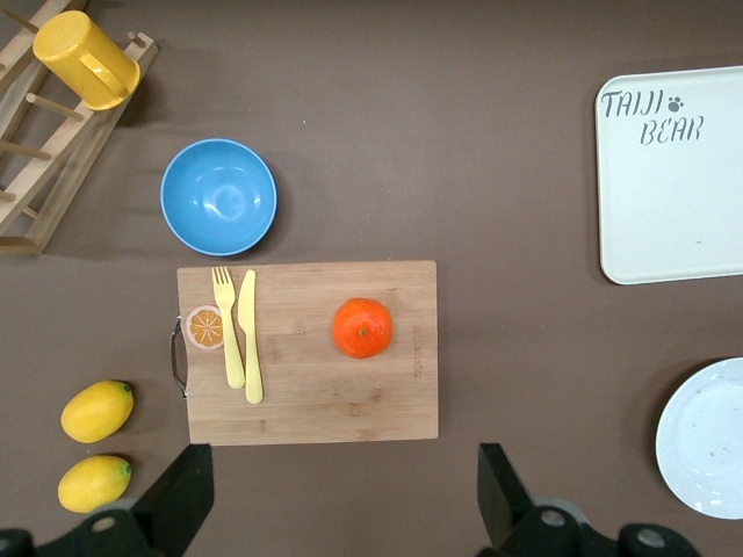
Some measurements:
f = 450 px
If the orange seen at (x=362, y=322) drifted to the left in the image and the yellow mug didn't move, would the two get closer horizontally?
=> yes
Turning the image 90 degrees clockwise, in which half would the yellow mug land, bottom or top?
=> top
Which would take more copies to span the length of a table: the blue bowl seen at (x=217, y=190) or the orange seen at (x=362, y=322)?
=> the orange
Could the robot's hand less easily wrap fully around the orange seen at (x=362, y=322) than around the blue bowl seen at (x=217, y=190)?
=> no
